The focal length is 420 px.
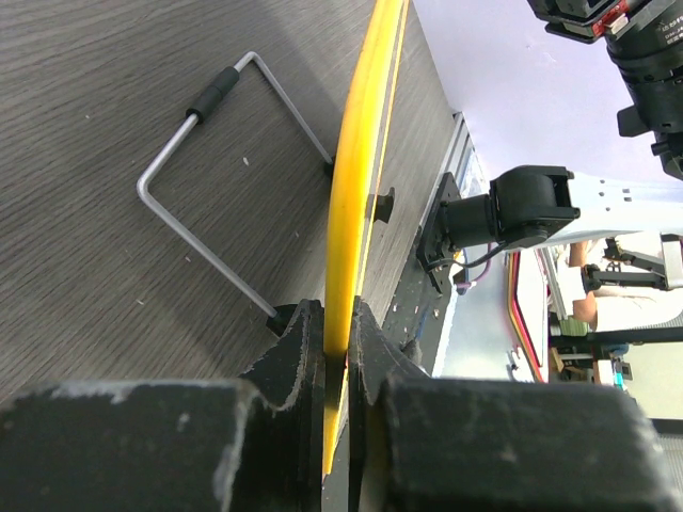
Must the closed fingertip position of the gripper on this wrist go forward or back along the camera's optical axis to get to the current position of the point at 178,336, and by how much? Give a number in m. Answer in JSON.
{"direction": "forward", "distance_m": 0.057}

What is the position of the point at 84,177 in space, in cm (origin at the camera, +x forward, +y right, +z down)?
(18.1, -11.3, -3.5)

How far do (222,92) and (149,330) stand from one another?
0.479 ft

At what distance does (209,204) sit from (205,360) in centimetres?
8.6

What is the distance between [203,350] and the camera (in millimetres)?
218

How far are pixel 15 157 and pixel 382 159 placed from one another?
1.094 ft

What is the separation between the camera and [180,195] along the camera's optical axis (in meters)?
0.222

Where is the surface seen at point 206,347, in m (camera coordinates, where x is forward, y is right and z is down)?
(0.219, -0.071, 0.047)

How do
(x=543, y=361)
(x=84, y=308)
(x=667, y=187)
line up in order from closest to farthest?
(x=84, y=308) → (x=667, y=187) → (x=543, y=361)

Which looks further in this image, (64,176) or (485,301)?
(485,301)

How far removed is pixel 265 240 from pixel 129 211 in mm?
91

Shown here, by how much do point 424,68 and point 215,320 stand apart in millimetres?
550

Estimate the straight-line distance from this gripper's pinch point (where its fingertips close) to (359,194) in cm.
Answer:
7.5

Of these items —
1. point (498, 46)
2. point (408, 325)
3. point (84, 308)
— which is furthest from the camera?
point (498, 46)

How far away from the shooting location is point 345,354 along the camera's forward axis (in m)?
0.098

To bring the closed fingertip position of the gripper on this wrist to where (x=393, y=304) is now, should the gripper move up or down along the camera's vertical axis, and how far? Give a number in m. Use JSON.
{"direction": "down", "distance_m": 0.027}

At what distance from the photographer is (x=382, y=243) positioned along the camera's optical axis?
41.2 cm

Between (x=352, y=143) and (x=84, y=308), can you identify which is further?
(x=84, y=308)

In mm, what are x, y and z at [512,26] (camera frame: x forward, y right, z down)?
(631, 259, -354)

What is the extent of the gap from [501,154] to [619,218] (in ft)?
1.122

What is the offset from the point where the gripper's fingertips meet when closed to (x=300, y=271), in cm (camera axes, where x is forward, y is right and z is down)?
(14.7, -2.6, -0.9)

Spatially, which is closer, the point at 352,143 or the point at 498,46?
the point at 352,143

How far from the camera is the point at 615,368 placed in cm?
276.1

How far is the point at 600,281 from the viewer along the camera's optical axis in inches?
55.71

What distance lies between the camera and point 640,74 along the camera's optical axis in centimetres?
27.8

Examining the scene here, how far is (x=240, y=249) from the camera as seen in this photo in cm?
25.2

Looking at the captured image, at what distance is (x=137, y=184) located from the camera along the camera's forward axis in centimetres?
20.2
